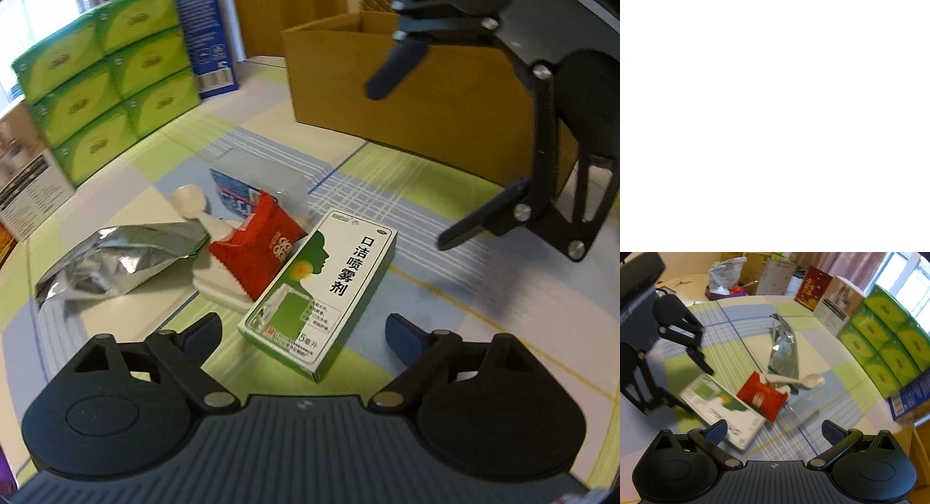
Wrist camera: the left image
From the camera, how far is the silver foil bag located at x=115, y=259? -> Somewhere near 18.8 cm.
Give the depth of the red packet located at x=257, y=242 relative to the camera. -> Roughly 17.2 cm.
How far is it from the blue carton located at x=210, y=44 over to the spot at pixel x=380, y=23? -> Looks like 28.8 cm.
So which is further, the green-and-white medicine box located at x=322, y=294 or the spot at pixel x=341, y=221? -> The spot at pixel x=341, y=221.
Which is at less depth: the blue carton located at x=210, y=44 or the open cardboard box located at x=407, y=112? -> The open cardboard box is closer to the camera.
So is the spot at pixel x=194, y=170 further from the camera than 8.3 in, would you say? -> yes
